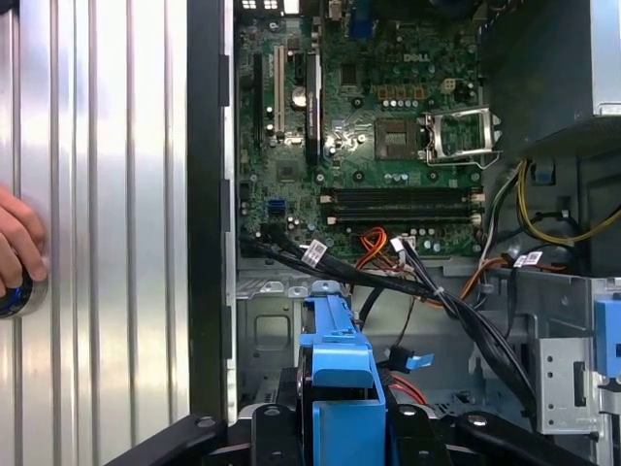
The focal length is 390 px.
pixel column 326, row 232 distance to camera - 0.383 m.
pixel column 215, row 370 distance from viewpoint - 0.225 m.
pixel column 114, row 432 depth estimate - 0.394 m.
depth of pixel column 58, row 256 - 0.395 m.
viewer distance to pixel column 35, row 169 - 0.396 m.
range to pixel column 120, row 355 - 0.396 m.
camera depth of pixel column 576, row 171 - 0.401 m.
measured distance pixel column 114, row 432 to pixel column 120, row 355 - 0.080 m.
